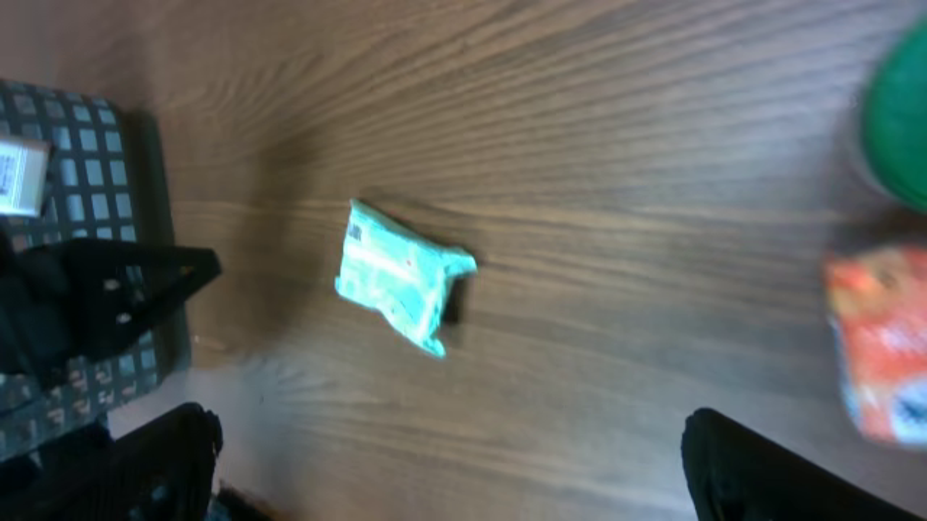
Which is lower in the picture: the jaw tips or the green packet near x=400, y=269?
The jaw tips are lower in the picture.
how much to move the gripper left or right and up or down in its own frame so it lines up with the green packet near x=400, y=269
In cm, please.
Shift 4.2 centimetres to the left and 7.1 centimetres down.
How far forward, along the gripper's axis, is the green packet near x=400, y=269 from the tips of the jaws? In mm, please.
Roughly 220 millimetres ahead of the tips.
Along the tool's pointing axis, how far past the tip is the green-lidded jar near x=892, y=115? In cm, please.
Approx. 6.2 centimetres.
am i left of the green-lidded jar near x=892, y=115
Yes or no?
yes
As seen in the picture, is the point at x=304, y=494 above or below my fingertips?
In the picture, the point at x=304, y=494 is below the fingertips.
